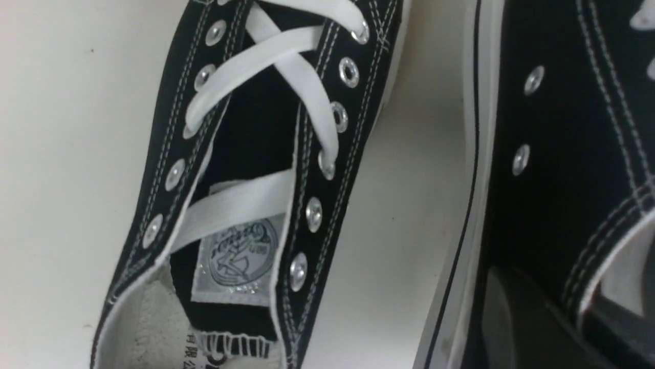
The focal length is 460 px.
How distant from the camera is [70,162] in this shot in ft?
0.739

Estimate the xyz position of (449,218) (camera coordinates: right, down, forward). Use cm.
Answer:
(5.7, 1.4, 21.8)

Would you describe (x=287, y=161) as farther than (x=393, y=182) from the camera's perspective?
No

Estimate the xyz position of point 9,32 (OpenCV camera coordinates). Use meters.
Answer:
(-0.159, -0.078, 0.230)

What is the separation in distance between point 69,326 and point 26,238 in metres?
0.047

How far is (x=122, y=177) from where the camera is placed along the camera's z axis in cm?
22.4

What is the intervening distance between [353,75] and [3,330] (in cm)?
20.3

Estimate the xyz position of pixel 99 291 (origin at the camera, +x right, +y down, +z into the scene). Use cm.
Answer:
(-10.9, 4.9, 22.1)

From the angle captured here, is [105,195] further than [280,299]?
Yes

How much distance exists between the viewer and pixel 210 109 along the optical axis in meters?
0.153

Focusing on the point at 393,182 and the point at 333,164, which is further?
the point at 393,182

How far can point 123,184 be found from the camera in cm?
22.4

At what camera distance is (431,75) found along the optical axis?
22.3 cm

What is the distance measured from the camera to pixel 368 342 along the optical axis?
0.217m

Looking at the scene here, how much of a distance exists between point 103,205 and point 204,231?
11.0 centimetres

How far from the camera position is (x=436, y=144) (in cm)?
22.0

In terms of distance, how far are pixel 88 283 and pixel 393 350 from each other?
147mm

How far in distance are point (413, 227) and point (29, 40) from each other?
210 mm

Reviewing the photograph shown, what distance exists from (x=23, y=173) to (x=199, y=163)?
131 millimetres

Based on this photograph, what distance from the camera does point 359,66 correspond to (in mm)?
165

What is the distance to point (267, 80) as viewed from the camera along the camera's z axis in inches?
6.11
